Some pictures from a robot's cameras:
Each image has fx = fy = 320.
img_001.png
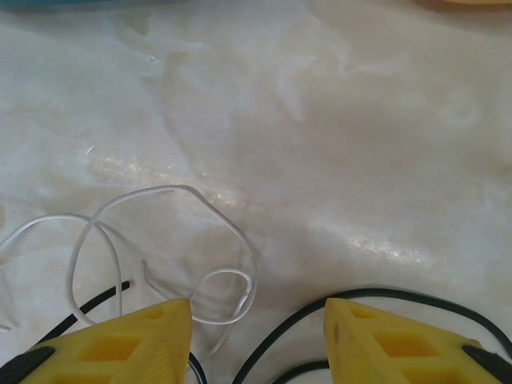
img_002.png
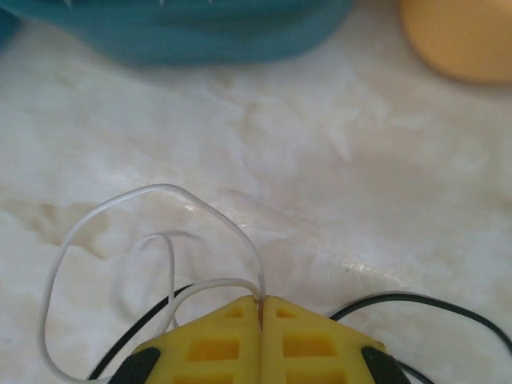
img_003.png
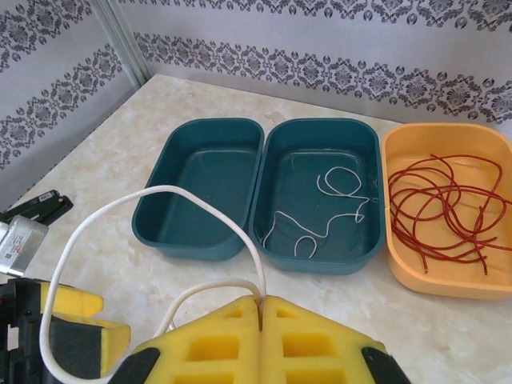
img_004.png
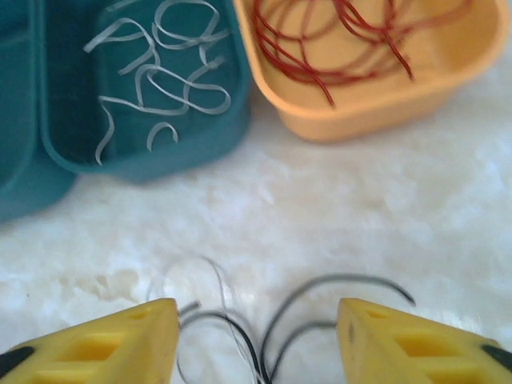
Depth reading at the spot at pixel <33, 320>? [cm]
Approximately 26.7 cm.
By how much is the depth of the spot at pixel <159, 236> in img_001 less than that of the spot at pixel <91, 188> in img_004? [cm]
16.6 cm.
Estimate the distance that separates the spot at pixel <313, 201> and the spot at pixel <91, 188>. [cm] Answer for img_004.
Approximately 20.3 cm.
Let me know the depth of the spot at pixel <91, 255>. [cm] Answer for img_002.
Approximately 16.3 cm.
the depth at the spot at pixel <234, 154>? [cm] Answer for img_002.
Approximately 16.1 cm.
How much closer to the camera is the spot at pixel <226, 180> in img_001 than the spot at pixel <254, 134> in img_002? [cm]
3.7 cm.
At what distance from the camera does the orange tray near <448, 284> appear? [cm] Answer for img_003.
Approximately 31.9 cm.
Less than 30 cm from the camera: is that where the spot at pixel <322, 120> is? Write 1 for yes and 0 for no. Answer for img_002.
1
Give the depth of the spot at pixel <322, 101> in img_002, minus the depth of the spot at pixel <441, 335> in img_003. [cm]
-19.1 cm.
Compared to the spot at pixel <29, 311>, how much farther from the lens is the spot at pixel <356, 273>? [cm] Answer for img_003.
Approximately 14.2 cm.
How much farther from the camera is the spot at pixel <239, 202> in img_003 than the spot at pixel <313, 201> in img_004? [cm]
25.0 cm.
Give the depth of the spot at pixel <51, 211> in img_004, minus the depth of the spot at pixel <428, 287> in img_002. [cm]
14.1 cm.
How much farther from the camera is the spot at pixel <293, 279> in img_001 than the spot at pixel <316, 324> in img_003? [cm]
5.1 cm.
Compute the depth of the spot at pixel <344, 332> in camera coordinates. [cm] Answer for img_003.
Approximately 7.0 cm.
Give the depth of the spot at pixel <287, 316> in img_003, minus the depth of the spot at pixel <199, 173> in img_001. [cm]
-4.5 cm.
